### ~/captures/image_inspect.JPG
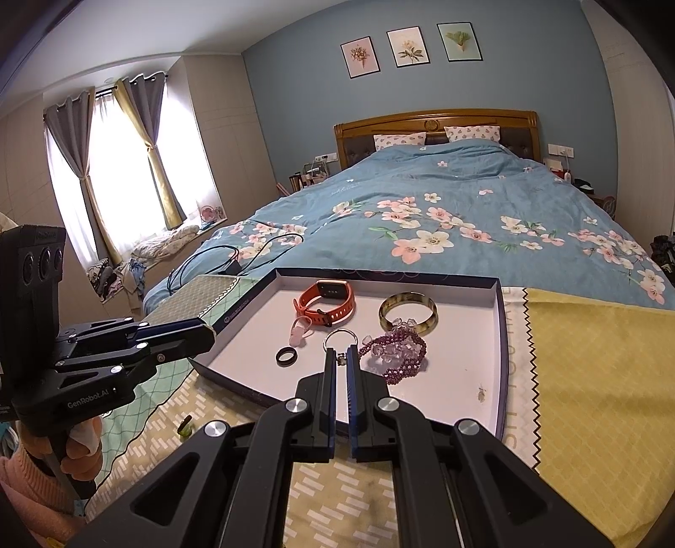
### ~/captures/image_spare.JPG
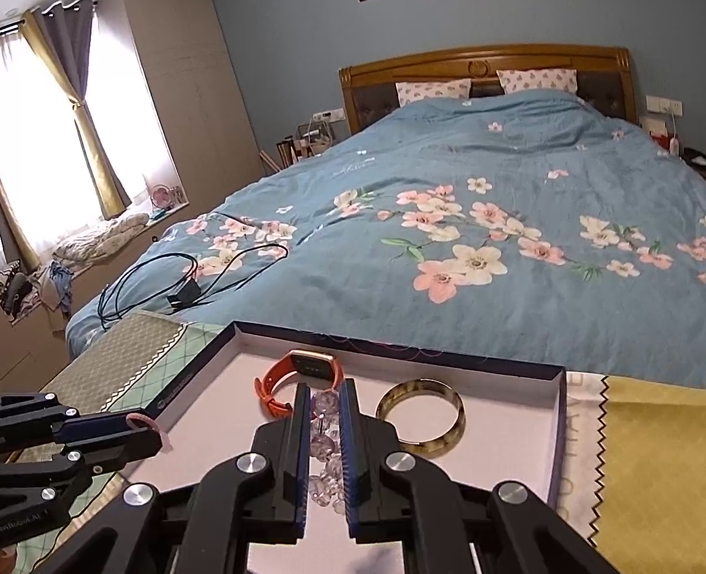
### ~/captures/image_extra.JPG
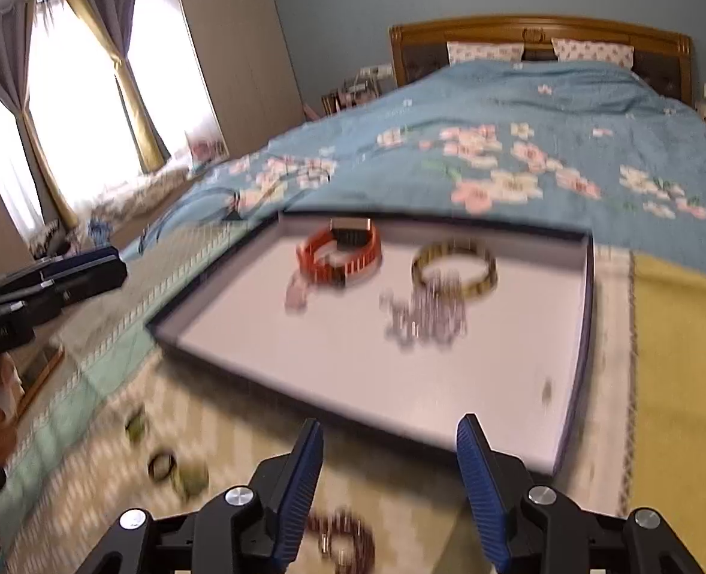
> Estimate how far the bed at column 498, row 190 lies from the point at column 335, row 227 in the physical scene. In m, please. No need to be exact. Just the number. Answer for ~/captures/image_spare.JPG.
0.4
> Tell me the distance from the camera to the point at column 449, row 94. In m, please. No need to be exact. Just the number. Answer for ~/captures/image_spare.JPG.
1.7
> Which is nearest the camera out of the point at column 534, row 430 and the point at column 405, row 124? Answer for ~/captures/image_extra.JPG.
point at column 534, row 430
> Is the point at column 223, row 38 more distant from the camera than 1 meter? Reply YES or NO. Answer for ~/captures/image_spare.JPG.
YES
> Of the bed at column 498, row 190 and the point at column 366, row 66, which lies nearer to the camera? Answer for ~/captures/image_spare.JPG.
bed at column 498, row 190
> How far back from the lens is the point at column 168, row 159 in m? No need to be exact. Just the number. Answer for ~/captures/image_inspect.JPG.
1.9
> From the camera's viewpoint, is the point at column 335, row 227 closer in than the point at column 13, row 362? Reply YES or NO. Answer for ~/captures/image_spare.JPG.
YES
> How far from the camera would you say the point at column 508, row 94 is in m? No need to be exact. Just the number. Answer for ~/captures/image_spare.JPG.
1.6
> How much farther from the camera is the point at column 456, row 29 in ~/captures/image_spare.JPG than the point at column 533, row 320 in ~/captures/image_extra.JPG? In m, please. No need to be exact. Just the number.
1.5
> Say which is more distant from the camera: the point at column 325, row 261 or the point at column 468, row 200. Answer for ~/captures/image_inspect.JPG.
point at column 468, row 200
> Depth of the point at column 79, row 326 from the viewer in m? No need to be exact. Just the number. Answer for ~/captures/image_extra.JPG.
0.4
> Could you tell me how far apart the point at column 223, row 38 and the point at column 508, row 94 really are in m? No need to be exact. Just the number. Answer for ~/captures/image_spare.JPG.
2.2
